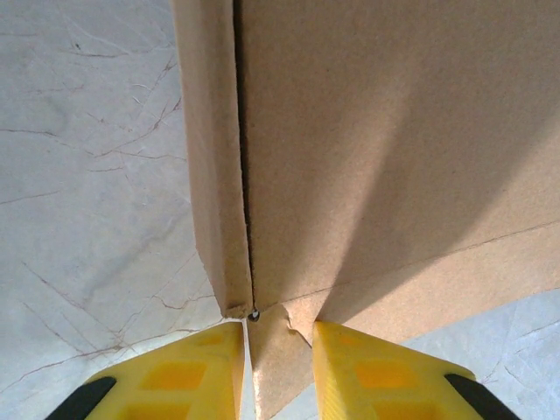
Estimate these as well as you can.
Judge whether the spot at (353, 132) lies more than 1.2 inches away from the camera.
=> yes
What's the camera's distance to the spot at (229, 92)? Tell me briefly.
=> Maybe 2.1 inches.
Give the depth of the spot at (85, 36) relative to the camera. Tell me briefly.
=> The spot at (85, 36) sits about 3.9 inches away.
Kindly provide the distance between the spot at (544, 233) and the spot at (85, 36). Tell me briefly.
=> Looks like 6.0 inches.
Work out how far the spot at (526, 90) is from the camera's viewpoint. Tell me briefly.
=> The depth is 3.2 inches.
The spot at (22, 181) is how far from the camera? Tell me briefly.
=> Roughly 3.8 inches from the viewpoint.
